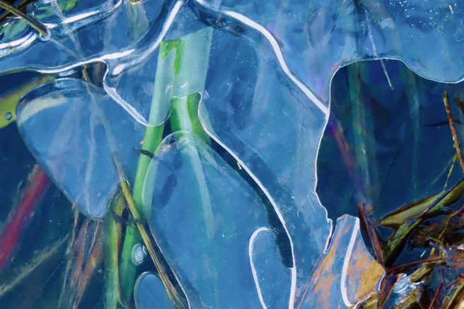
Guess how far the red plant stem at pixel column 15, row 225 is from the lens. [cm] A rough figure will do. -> around 43 cm
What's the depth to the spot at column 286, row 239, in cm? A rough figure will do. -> around 42 cm
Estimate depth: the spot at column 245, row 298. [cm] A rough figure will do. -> around 42 cm
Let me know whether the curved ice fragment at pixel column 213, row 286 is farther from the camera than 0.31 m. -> yes
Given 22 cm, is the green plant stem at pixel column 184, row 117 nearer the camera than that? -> no
